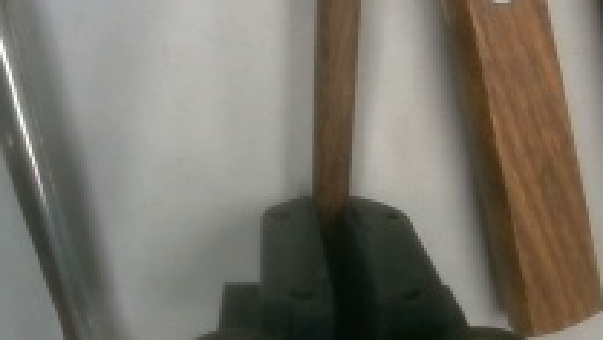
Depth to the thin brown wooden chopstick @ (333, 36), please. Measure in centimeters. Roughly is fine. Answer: 10 cm
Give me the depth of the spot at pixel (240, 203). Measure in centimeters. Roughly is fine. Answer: 11 cm
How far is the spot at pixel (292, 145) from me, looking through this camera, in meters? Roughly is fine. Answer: 0.11 m
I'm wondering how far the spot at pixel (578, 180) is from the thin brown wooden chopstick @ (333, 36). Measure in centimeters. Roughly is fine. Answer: 5 cm
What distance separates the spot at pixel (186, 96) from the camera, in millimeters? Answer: 103 mm
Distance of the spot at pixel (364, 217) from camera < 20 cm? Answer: yes
